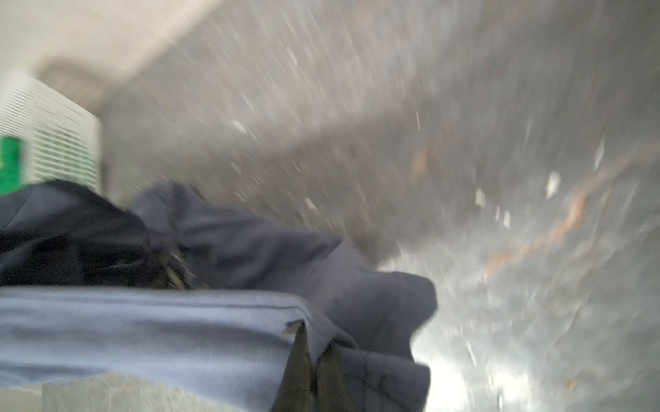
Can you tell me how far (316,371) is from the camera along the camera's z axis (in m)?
0.07

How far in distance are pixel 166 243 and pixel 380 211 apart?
0.28 meters

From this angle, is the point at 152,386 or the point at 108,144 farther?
the point at 108,144

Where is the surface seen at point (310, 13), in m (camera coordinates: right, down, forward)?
(-0.007, -0.222, 0.283)

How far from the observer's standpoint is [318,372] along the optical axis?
70 millimetres

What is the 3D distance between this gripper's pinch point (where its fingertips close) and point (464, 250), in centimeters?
16.6

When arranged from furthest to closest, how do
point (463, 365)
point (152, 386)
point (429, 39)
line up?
point (152, 386), point (429, 39), point (463, 365)

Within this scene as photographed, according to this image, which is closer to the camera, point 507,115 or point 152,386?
point 507,115

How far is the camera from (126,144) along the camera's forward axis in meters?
0.43

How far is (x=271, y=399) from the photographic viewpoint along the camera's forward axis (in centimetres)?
13.0

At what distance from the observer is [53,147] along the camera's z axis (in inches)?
15.02

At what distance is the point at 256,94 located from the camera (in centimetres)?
30.8

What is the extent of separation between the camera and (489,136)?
197 millimetres

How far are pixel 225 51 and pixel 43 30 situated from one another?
31.2 centimetres

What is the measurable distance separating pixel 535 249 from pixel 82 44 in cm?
68.7

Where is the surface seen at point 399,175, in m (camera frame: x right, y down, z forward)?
(0.080, -0.028, 0.225)

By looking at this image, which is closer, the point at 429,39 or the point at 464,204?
the point at 464,204

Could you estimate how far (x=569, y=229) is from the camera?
0.17m

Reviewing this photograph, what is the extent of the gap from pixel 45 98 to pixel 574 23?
27.17 inches

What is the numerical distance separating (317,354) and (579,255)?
0.702ft

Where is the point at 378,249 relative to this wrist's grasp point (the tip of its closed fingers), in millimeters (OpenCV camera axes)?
(62, -11, 133)

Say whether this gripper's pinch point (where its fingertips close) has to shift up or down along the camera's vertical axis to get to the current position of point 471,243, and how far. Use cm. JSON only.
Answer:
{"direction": "up", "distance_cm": 2.1}

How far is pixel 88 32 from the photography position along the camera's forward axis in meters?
0.39

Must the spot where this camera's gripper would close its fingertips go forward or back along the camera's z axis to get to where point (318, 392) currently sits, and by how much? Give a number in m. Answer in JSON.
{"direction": "back", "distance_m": 0.032}

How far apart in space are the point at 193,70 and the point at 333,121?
0.866ft

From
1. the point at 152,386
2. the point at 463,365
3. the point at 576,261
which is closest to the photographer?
the point at 576,261

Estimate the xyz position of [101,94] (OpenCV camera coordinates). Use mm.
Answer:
(-448, -219, 481)
